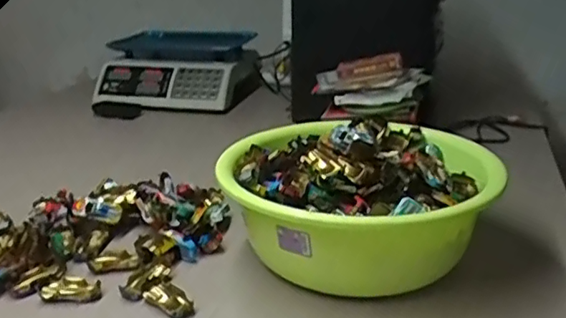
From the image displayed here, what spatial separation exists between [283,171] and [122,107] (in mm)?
729

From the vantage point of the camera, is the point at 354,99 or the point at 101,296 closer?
the point at 101,296

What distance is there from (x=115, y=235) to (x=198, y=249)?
134 mm

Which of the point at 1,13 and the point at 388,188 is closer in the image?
the point at 388,188

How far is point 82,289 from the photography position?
0.62m

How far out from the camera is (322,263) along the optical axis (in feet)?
1.88

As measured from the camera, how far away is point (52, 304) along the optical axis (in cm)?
60.4

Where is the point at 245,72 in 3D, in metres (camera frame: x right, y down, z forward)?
(-0.096, -0.220, 1.469)

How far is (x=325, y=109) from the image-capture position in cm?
104.6

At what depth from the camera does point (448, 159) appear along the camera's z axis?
749 mm

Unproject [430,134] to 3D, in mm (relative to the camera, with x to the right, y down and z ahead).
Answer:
(197, -33, 771)

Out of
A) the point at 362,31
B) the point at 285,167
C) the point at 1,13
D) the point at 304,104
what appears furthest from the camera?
the point at 1,13

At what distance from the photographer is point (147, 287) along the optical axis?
61.8 centimetres

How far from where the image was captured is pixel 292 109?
3.949 ft

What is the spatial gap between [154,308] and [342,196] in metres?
0.23

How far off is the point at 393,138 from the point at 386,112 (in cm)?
26.7

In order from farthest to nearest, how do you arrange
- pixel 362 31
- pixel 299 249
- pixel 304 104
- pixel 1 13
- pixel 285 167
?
pixel 1 13 → pixel 304 104 → pixel 362 31 → pixel 285 167 → pixel 299 249

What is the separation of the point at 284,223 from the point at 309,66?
600 millimetres

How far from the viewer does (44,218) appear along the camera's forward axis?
2.457ft

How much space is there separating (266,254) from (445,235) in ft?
0.63

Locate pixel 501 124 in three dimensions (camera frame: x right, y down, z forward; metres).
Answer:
(0.469, -0.075, 1.238)

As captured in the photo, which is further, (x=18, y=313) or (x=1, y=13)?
(x=1, y=13)

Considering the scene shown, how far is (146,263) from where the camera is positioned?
66.9cm
